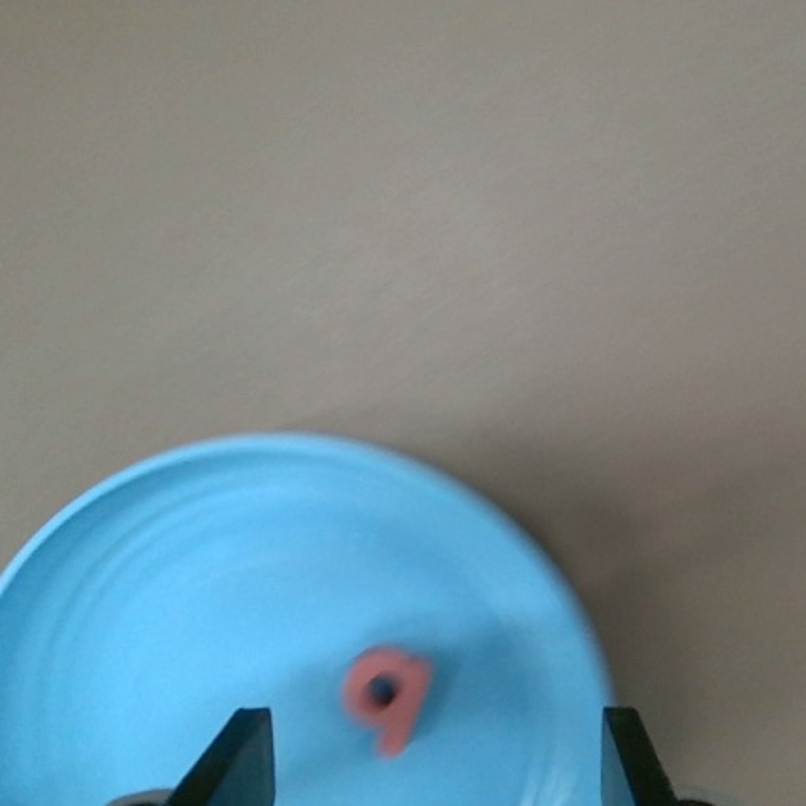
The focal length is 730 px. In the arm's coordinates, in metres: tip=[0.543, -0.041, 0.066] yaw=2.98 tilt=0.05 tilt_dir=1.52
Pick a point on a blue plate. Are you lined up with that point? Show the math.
Blue plate: at (140, 603)
Going straight down, the gripper lands at: (448, 629)
Gap right in the image ~ -0.097 m
Gap up in the image ~ 0.011 m
Image right, in the arm's axes = (cos(yaw), sin(yaw)) = (cos(2.98), sin(2.98)) = (-0.987, 0.161)
Image up, in the arm's axes = (-sin(yaw), cos(yaw)) = (-0.161, -0.987)
Move = gap right * image right + gap up * image up = -0.097 * (-0.987, 0.161) + 0.011 * (-0.161, -0.987) = (0.094, -0.026) m
Goal = tip + move = (0.543, -0.041) + (0.094, -0.026) = (0.637, -0.067) m
Length of the move = sqrt(0.094**2 + (-0.026)**2) = 0.098 m
Lined up (within 0.02 m)? 0.098 >= 0.02, so no
